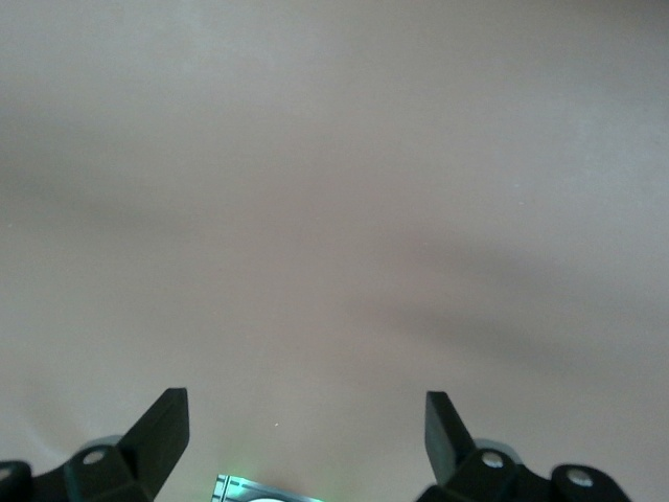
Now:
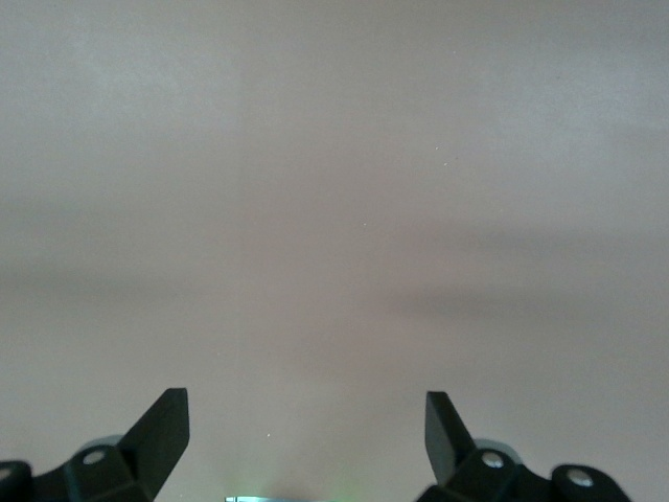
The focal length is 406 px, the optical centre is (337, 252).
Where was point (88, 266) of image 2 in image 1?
[139, 223]
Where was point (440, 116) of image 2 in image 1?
[528, 154]
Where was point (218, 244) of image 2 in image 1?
[275, 231]
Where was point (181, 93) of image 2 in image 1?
[276, 73]
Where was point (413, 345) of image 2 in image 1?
[441, 371]
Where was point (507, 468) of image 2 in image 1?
on the gripper
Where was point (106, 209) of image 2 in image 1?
[171, 171]
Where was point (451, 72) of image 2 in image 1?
[550, 113]
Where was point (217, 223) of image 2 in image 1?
[280, 210]
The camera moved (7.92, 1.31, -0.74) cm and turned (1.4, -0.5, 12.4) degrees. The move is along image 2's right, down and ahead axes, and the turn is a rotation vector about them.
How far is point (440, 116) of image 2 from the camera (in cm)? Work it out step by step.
In image 1: (528, 154)
Lens distortion: small
Corrected for the turn = (528, 154) rotated by (-1.4, 0.5, -12.4) degrees = (507, 125)
Parallax in x = 507 - 440 = 67 px
Pixels from centre = 507 - 337 = 170 px
Depth = (focal length · move right - pixels from centre · move ahead) / parallax = (406 · 7.92 - 170 · (-0.74)) / 67 = (3215.52 - (-125.8)) / 67 = 3341.32 / 67 = 49.9 cm
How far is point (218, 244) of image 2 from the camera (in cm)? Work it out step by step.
In image 1: (275, 231)
Lens distortion: small
Corrected for the turn = (275, 231) rotated by (-1.4, 0.5, -12.4) degrees = (277, 254)
Parallax in x = 277 - 218 = 59 px
Pixels from centre = 277 - 337 = -60 px
Depth = (focal length · move right - pixels from centre · move ahead) / parallax = (406 · 7.92 - (-60) · (-0.74)) / 59 = (3215.52 - 44.4) / 59 = 3171.12 / 59 = 53.7 cm
